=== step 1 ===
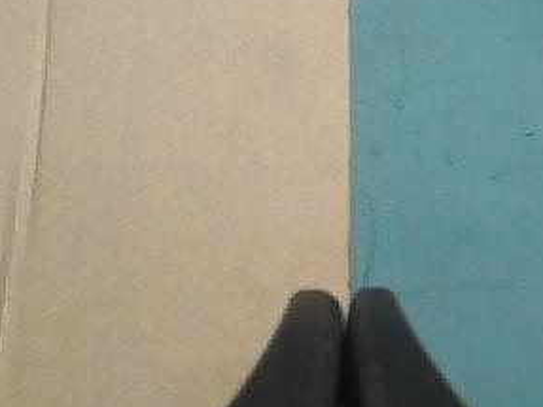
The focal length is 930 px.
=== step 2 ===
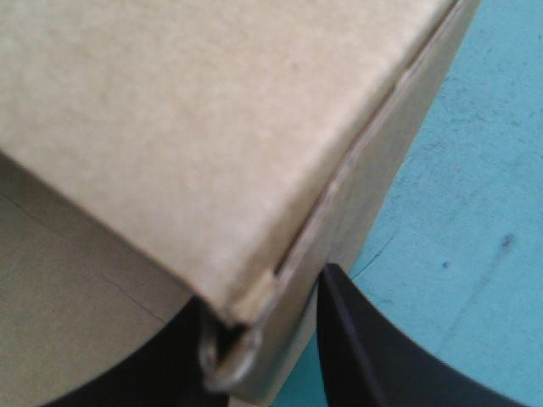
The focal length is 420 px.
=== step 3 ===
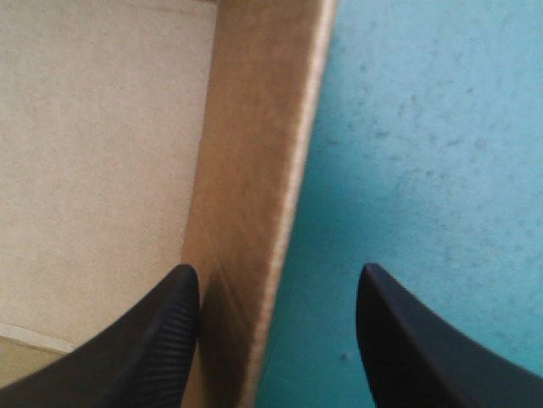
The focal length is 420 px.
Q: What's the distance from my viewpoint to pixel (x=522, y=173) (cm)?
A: Relative to the camera, pixel (x=522, y=173) sits at a depth of 17.4 cm.
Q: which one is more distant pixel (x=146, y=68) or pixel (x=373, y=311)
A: When pixel (x=146, y=68) and pixel (x=373, y=311) are compared by camera distance, the farther is pixel (x=146, y=68).
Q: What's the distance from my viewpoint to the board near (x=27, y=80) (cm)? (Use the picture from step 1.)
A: The board near (x=27, y=80) is at a depth of 29.3 cm.
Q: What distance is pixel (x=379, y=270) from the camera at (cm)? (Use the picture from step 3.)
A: The camera sees pixel (x=379, y=270) at a depth of 11.3 cm.
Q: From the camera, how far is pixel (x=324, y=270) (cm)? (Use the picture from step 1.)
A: The image puts pixel (x=324, y=270) at a depth of 27.9 cm.
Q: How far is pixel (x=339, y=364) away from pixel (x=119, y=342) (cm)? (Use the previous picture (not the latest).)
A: The estimated distance from pixel (x=119, y=342) to pixel (x=339, y=364) is 17.9 cm.
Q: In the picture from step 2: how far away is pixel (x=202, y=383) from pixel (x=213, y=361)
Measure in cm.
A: The distance from pixel (x=213, y=361) to pixel (x=202, y=383) is 0.5 cm.
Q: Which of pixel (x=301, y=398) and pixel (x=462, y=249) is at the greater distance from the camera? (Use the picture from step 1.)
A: Between pixel (x=301, y=398) and pixel (x=462, y=249), the greater distance from the camera belongs to pixel (x=462, y=249).
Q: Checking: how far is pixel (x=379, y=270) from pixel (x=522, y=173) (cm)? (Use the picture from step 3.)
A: Going straight from pixel (x=379, y=270) to pixel (x=522, y=173) covers 9.9 cm.
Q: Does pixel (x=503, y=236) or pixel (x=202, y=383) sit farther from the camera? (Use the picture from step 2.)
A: Between pixel (x=503, y=236) and pixel (x=202, y=383), the object deeper in the scene is pixel (x=503, y=236).
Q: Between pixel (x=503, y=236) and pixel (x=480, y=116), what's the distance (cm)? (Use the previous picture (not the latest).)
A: Pixel (x=480, y=116) lies at a distance from pixel (x=503, y=236) of about 7.8 cm.
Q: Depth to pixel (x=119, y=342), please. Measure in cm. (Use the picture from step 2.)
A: Pixel (x=119, y=342) is at a depth of 23.1 cm.
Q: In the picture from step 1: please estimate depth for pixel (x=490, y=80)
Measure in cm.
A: From the lens, pixel (x=490, y=80) is about 29.6 cm away.
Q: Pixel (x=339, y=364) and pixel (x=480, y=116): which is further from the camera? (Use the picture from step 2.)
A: For pixel (x=339, y=364) versus pixel (x=480, y=116), the deeper object is pixel (x=480, y=116).
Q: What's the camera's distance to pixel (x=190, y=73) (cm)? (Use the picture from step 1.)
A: Along the camera's viewing axis, pixel (x=190, y=73) is 29.5 cm out.
